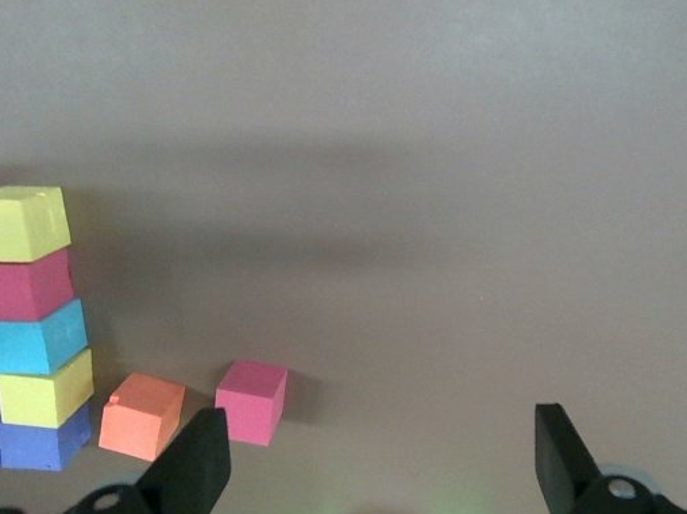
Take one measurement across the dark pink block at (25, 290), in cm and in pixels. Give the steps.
Actual size ≈ 6.0 cm
Endpoints: (20, 263), (31, 320)
Size in pixels = √((31 − 20)² + (320 − 263)²) = 58 px
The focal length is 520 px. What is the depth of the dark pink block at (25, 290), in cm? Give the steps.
Distance = focal length × actual size / size in pixels = 520 × 6.0 / 58 = 53.8 cm
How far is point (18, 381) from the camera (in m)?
0.53
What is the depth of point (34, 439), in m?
0.56
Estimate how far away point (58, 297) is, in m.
0.55
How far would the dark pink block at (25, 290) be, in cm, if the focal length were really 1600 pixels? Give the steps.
Distance = focal length × actual size / size in pixels = 1600 × 6.0 / 58 = 165.5 cm
